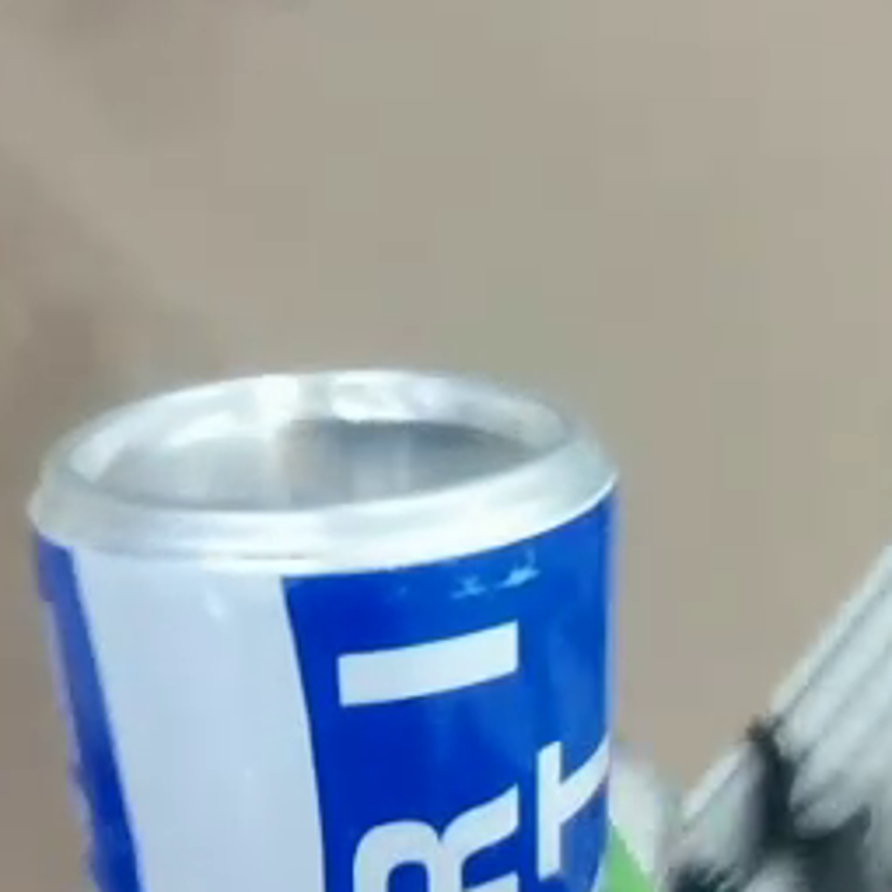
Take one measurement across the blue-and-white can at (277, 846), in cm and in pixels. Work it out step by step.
Actual size ≈ 4.4 cm
Opposite edges: (92, 846), (603, 846)
Size in the image = 603 − 92 = 511 px
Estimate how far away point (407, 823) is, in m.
0.10
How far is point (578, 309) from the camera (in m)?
0.43
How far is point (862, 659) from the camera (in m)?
0.66
